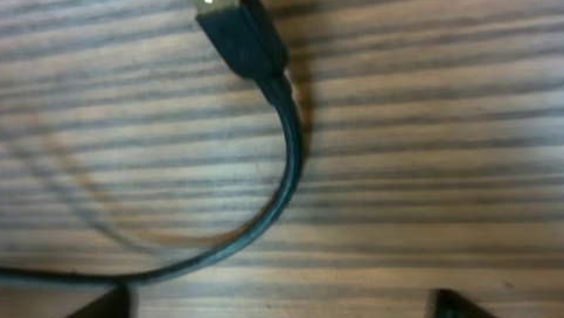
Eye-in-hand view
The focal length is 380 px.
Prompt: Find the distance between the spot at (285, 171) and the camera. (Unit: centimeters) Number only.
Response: 12.4

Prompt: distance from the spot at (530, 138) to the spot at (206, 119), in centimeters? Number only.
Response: 9.6

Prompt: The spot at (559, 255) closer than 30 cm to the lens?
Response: Yes.

